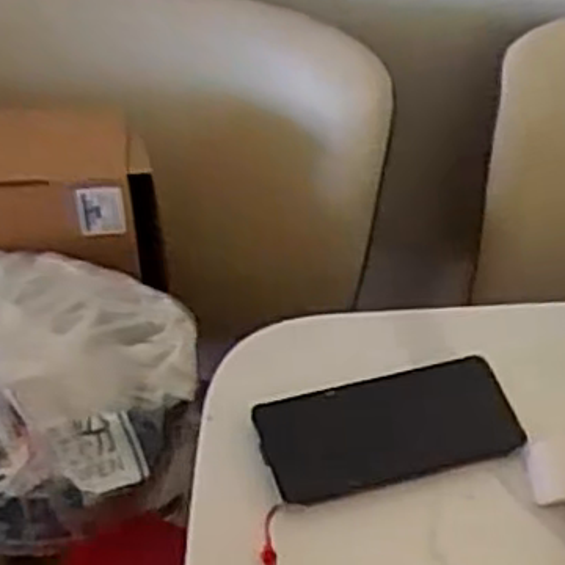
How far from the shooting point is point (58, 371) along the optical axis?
630 millimetres

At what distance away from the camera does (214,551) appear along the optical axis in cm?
55.8

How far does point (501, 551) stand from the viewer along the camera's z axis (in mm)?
563

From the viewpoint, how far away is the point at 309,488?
0.580 metres

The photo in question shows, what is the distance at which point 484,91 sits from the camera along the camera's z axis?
2.627 feet

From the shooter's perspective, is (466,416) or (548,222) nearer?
(466,416)

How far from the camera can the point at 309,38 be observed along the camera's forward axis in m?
0.728

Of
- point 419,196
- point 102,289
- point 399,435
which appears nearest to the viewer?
point 399,435

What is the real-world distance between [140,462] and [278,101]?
0.289 meters

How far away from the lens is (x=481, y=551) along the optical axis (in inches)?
22.14

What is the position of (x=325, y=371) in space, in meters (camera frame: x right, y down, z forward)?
(0.028, 0.058, 0.641)

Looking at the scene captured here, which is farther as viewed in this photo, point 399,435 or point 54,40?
point 54,40

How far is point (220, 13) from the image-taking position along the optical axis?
75.5 cm

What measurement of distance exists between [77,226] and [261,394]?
0.184 m

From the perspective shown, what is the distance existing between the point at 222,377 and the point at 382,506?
0.445 feet

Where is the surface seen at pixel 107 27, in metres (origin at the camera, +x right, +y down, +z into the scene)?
(-0.126, -0.183, 0.742)

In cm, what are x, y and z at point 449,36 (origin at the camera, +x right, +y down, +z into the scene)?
(13.1, -18.9, 78.1)

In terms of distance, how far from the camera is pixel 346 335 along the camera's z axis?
0.661 meters

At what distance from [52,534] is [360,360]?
0.762 ft

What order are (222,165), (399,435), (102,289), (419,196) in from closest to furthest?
(399,435) < (102,289) < (222,165) < (419,196)

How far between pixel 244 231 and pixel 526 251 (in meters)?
0.254

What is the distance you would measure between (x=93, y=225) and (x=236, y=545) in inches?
10.29

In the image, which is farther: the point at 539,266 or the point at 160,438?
the point at 539,266
